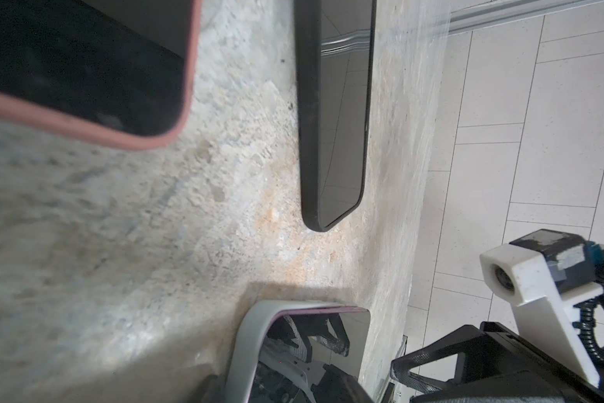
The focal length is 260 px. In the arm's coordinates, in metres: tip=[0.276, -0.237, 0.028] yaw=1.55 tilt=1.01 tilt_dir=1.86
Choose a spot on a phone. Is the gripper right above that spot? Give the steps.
Phone: at (77, 63)
Where the gripper would land: (256, 377)
Gap right in the image ≈ -0.047 m
Gap up in the image ≈ 0.087 m
Image right, in the arm's axes = (cos(yaw), sin(yaw)) = (cos(1.55), sin(1.55)) = (0.021, 1.000)
Image up, in the arm's axes = (-sin(yaw), cos(yaw)) = (-1.000, 0.021)
Move = gap right × image right + gap up × image up = -0.047 × (0.021, 1.000) + 0.087 × (-1.000, 0.021) = (-0.088, -0.045) m
New position = tip + move = (0.276, -0.237) + (-0.088, -0.045) = (0.188, -0.282) m
Length of the move = √((-0.088)² + (-0.045)²) = 0.099 m
Lined up (within 0.02 m)? 0.099 ≥ 0.02, so no
